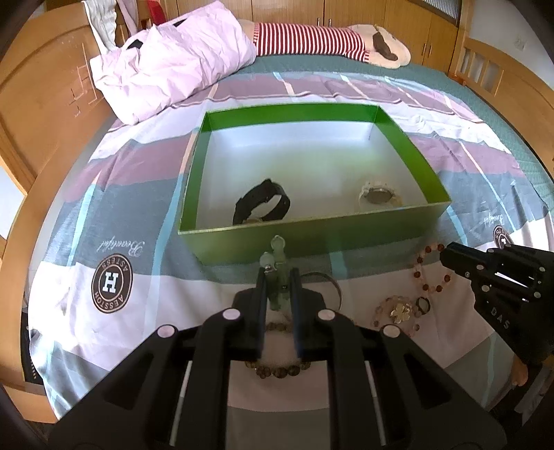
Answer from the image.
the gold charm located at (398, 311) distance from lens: 17.9 cm
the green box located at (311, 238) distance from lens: 19.4 cm
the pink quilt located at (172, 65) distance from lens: 41.0 cm
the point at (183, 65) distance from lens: 42.0 cm
